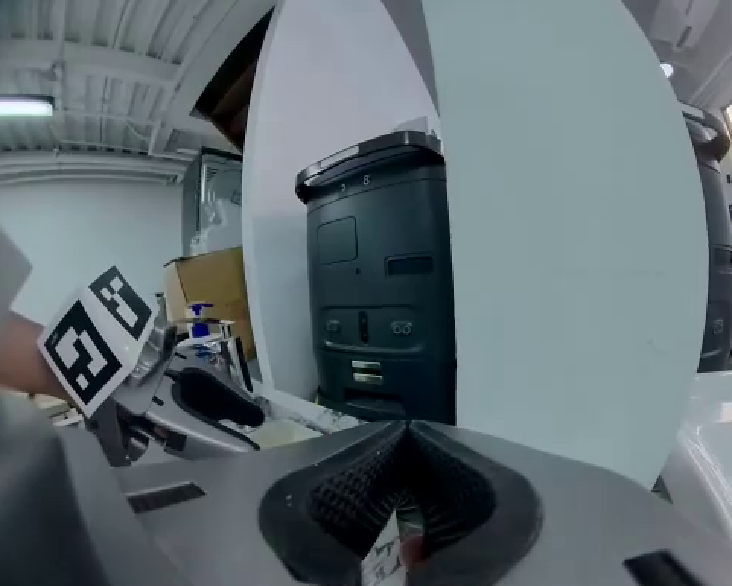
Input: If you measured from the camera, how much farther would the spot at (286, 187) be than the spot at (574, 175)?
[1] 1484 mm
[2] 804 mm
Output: [2] 804 mm
